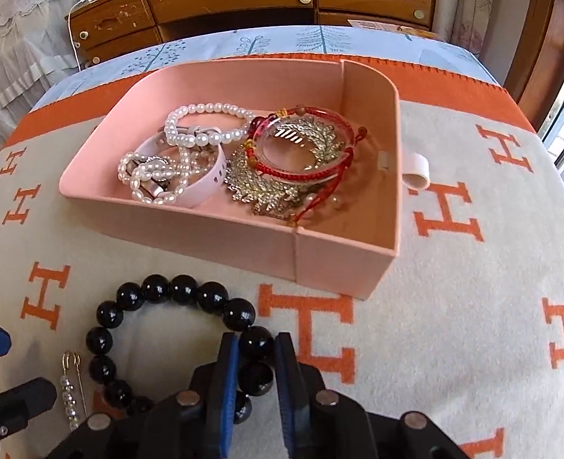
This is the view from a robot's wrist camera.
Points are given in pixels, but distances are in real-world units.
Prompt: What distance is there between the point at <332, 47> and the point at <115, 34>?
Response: Approximately 0.91 meters.

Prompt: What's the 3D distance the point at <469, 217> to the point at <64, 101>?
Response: Approximately 0.47 meters.

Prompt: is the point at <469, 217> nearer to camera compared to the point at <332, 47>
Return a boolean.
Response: True

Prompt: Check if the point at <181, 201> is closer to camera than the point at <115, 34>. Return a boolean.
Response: True

